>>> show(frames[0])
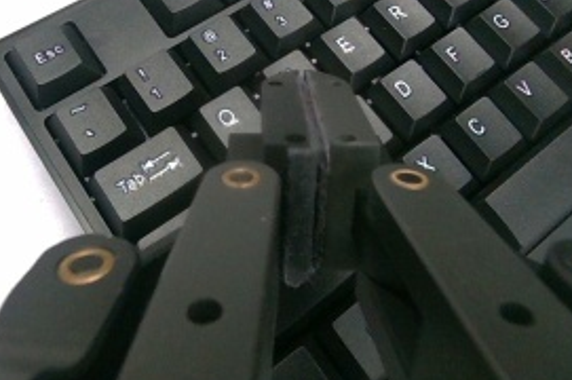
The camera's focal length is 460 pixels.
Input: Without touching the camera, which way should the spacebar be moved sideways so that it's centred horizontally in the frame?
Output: left
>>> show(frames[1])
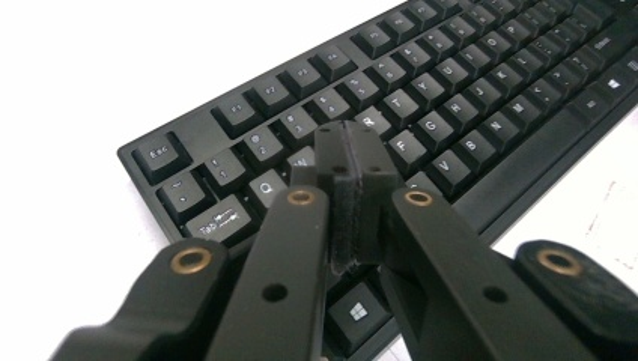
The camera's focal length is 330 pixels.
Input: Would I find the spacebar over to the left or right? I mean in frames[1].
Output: right
